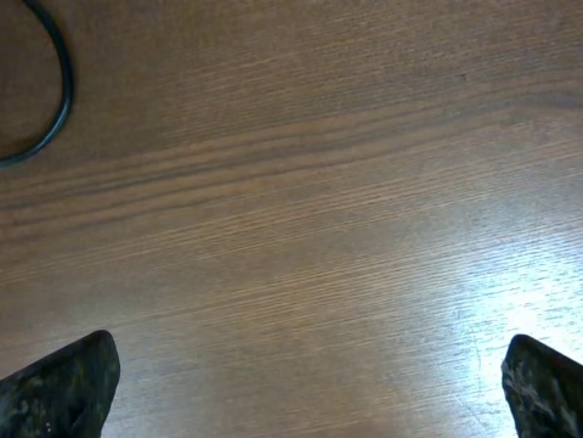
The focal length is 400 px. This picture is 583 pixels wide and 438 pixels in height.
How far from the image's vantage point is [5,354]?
0.279 metres

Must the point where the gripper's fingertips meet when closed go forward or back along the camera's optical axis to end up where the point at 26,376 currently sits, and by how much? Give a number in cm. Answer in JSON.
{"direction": "back", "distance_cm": 2.2}

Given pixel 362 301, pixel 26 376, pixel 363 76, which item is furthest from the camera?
pixel 362 301

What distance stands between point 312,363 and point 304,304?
4.3 centimetres

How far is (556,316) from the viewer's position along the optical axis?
259mm

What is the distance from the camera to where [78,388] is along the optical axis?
8.1 cm

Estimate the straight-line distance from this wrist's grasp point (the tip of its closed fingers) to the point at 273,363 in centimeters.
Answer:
19.0

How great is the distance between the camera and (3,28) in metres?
0.239

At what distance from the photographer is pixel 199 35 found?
0.771ft

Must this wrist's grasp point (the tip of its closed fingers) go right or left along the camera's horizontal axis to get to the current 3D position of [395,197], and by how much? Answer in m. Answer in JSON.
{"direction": "right", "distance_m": 0.062}

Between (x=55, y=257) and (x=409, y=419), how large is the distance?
0.267m

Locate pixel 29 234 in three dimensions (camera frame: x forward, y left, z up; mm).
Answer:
(262, 169, -10)

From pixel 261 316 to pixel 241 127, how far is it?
0.125m

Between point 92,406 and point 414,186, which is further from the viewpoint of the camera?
point 414,186

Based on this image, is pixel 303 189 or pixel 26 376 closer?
pixel 26 376

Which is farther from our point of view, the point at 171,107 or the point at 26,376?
the point at 171,107

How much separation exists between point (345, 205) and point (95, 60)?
175 millimetres

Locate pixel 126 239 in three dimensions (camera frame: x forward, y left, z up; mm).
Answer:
(260, 106, -13)

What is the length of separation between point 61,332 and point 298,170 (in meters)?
0.195

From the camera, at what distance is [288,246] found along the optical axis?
25.7cm

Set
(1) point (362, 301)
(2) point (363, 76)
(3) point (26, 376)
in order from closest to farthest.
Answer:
1. (3) point (26, 376)
2. (2) point (363, 76)
3. (1) point (362, 301)

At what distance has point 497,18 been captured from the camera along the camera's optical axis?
0.226 m

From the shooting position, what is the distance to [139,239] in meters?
0.260

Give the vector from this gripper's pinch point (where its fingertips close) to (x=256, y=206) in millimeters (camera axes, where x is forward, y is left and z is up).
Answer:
(158, 26, 43)

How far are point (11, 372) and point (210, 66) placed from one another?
25.0cm

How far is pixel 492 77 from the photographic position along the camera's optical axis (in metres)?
0.233

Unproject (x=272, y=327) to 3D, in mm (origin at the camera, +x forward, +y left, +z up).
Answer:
(268, 12, -74)
